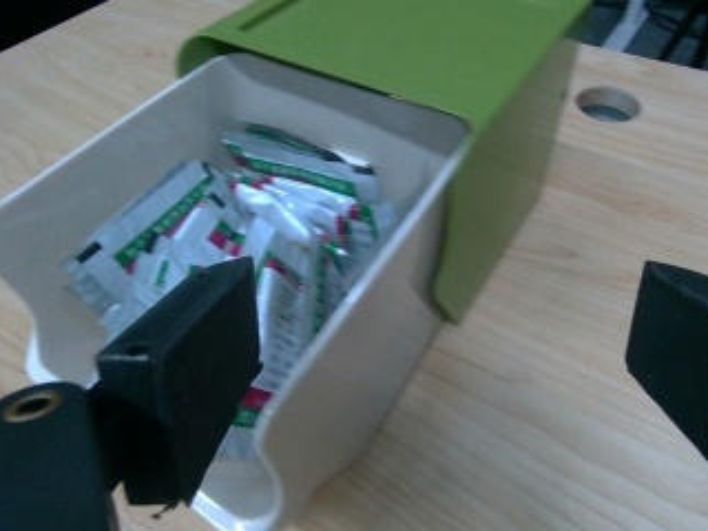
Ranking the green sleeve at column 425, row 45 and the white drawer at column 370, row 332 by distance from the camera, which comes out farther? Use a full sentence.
In terms of distance to the camera, between the green sleeve at column 425, row 45 and the white drawer at column 370, row 332 the larger belongs to the green sleeve.
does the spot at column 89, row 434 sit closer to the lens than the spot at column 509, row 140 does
yes
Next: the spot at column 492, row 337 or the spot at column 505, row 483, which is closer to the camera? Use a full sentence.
In this photo, of the spot at column 492, row 337 and the spot at column 505, row 483, the one closer to the camera is the spot at column 505, row 483.
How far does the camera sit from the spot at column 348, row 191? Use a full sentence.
In this image, the depth of the spot at column 348, row 191 is roughly 21.8 cm.
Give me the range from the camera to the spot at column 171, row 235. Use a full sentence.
The spot at column 171, row 235 appears at a camera distance of 22.3 cm.
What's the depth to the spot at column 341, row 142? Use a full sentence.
In camera coordinates, the spot at column 341, row 142 has a depth of 21.9 cm.
